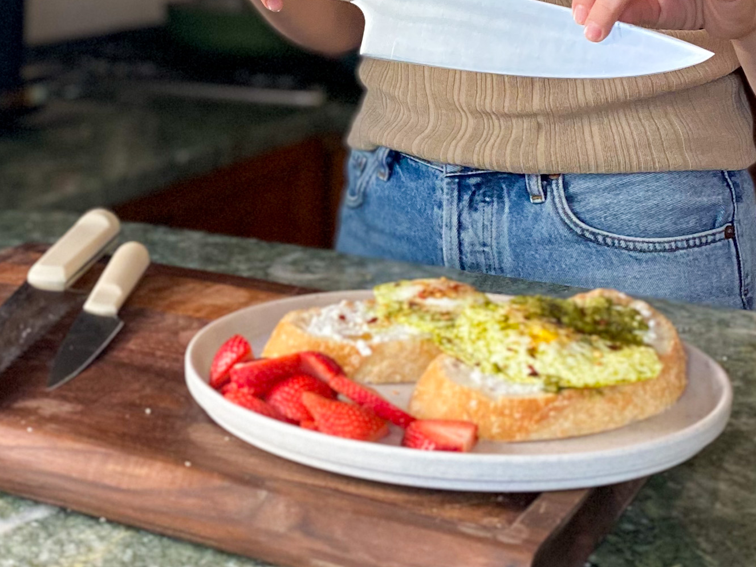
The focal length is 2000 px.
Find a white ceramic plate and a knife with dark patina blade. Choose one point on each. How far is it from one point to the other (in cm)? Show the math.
White ceramic plate: at (484, 460), depth ≈ 97.3 cm
Knife with dark patina blade: at (100, 314), depth ≈ 119.9 cm
Offset across the image ≈ 21.6 cm
Depth offset = 119.9 − 97.3 = 22.6 cm
Distance = √(offset across the image² + depth offset²) = √(21.6² + 22.6²) = 31.3 cm
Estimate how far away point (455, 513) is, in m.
0.972
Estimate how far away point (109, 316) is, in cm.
119.7
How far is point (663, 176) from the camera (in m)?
1.346
